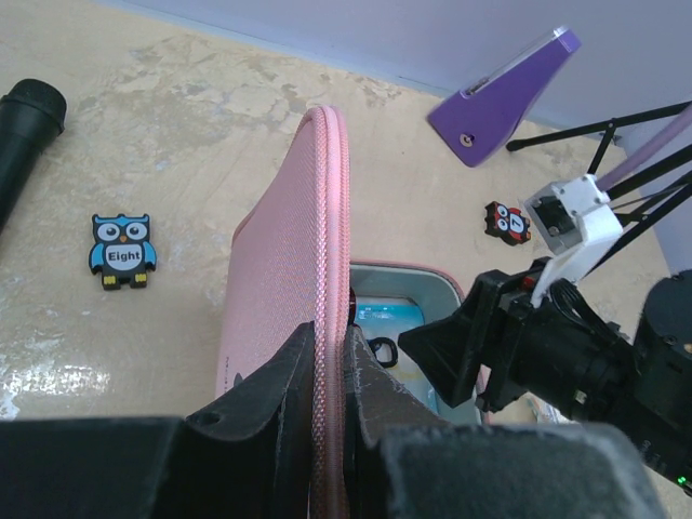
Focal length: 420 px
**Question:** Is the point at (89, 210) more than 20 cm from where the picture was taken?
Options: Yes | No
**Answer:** Yes

